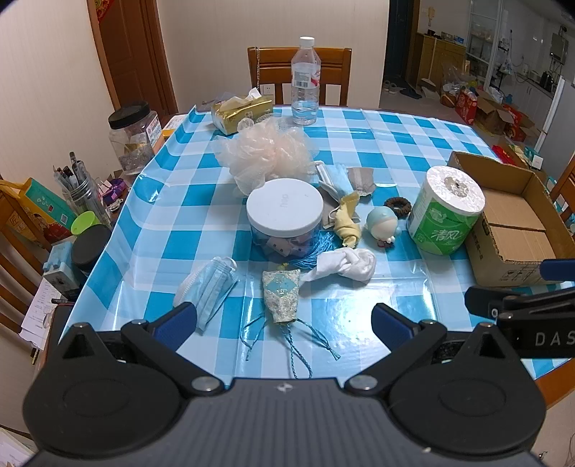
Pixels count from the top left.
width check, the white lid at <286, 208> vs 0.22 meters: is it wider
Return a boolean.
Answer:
False
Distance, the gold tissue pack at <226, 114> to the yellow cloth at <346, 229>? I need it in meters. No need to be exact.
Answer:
Approx. 0.42 meters.
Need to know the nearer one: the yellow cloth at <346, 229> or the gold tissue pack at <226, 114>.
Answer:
The yellow cloth.
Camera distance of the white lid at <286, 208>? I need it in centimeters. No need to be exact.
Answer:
Approx. 33 centimeters.
